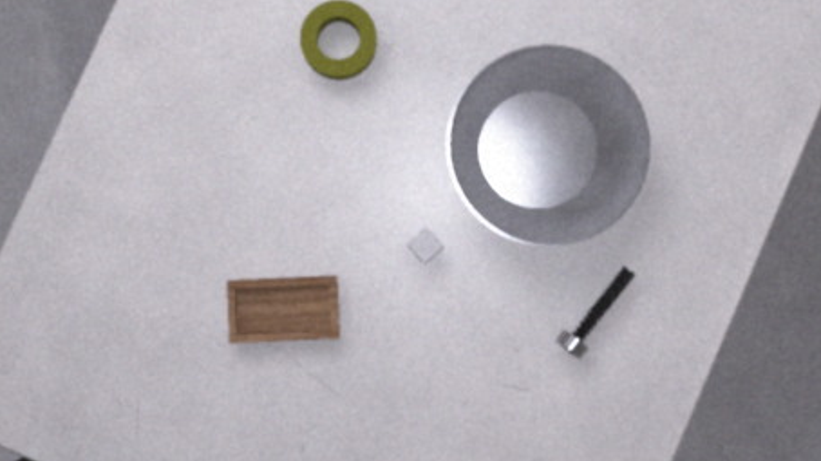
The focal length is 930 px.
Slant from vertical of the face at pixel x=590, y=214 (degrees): 36°
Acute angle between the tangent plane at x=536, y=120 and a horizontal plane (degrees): 0°
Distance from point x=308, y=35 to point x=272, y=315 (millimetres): 209 millimetres
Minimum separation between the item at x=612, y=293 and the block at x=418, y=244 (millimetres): 106 millimetres
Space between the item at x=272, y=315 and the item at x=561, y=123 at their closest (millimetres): 110 millimetres
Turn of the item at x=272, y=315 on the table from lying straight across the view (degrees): 3°
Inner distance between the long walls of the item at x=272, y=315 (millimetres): 34 millimetres
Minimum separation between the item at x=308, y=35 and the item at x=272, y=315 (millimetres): 147 millimetres
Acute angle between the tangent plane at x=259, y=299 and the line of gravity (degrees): 90°
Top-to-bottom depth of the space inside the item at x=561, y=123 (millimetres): 41 millimetres
